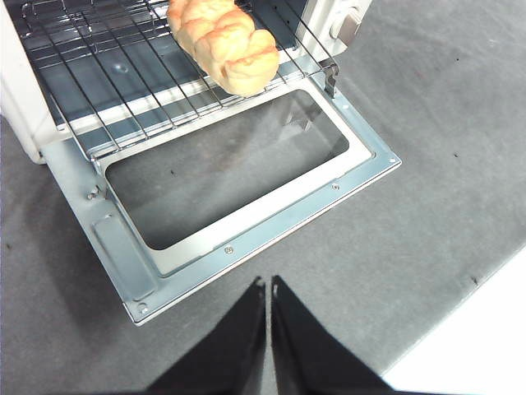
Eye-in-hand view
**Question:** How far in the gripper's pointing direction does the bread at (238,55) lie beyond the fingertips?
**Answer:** 208 mm.

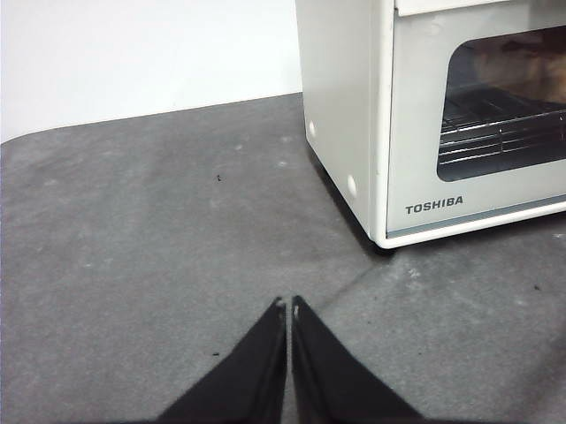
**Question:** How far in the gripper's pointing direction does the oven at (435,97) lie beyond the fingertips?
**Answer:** 122 mm.

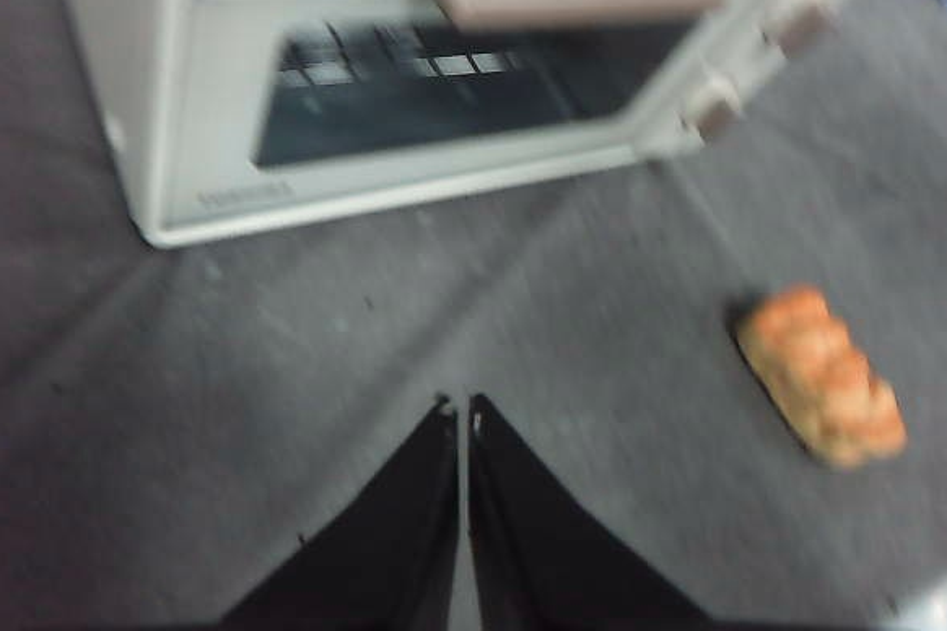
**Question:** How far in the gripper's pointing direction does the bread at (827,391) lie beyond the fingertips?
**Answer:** 241 mm.

